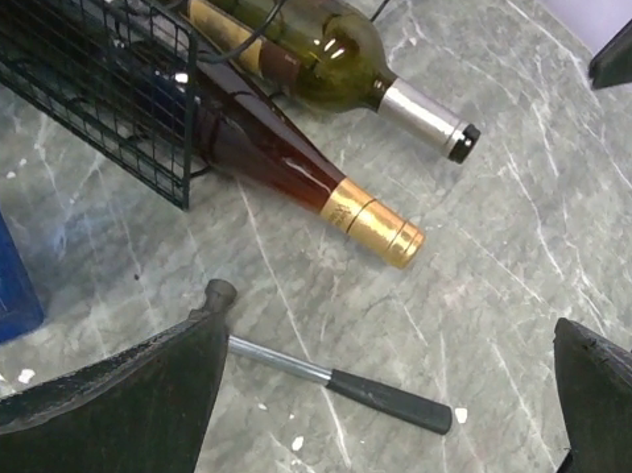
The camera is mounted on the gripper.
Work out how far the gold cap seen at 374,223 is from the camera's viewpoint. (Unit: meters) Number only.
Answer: 0.345
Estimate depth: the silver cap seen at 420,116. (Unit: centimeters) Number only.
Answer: 38.1
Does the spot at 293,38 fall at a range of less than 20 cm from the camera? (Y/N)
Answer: N
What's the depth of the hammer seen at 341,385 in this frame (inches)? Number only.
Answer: 13.1
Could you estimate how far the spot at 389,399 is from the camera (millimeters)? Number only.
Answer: 335
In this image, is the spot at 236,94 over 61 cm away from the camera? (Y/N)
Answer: N
